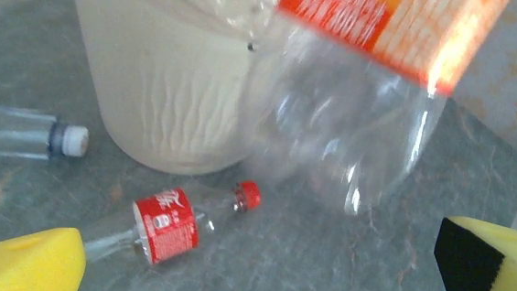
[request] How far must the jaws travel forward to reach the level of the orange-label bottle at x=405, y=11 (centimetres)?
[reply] Still 1.4 centimetres.
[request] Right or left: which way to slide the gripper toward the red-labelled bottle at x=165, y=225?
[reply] Left, that's it.
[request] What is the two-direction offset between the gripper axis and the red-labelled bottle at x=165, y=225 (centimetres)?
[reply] Move the gripper 8.5 centimetres to the left and 17.1 centimetres down.
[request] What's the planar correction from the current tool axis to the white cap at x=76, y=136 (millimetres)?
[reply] The sideways and vertical offset from the gripper's axis to the white cap at x=76, y=136 is 191 millimetres to the left and 124 millimetres down.
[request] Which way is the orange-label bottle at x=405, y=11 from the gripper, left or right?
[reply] The answer is right.
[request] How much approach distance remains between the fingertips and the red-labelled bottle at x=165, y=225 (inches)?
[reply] I'd say 6.9 inches.
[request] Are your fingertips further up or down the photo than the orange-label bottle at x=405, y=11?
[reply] In the photo, the fingertips appear further down.
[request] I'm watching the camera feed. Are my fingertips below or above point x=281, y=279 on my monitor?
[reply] In the photo, the fingertips are above point x=281, y=279.
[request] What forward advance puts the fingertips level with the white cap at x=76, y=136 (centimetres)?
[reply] 25.2 centimetres from the fingertips.
